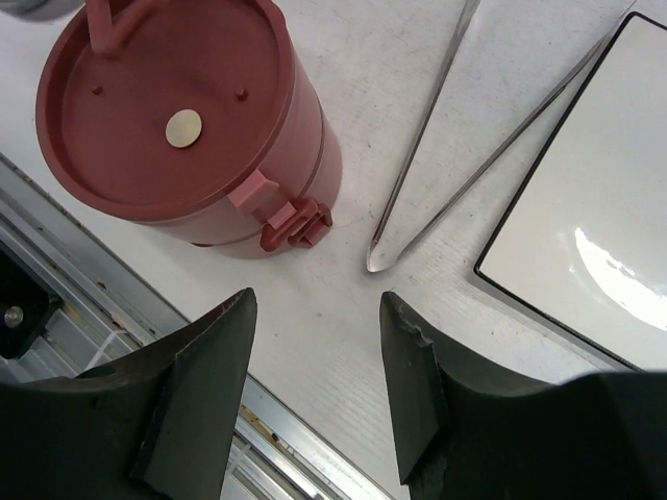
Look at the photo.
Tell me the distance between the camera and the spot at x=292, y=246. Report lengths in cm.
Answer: 29.6 cm
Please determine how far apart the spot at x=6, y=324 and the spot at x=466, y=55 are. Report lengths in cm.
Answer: 46.0 cm
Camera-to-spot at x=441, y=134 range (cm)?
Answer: 31.8 cm
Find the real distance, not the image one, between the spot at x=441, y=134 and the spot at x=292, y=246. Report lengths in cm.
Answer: 14.5 cm
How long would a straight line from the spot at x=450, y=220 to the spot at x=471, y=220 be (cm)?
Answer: 1.5 cm
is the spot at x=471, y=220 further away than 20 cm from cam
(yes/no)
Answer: Yes
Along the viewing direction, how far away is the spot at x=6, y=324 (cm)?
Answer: 36.3 cm
